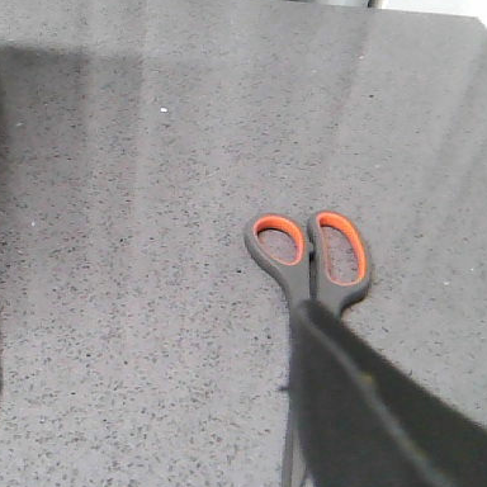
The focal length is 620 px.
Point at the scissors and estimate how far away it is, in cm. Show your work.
Location: (305, 275)
Edges: (286, 217), (349, 304)
Size in the image = √((349 − 286)² + (304 − 217)²) = 107 px
Real size ≈ 6.9 cm
Distance from the camera = focal length × real size / size in the image = 620 × 6.9 / 107 = 40.0 cm
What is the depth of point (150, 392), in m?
0.314
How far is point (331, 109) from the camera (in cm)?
53.1
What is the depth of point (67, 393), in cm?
31.1
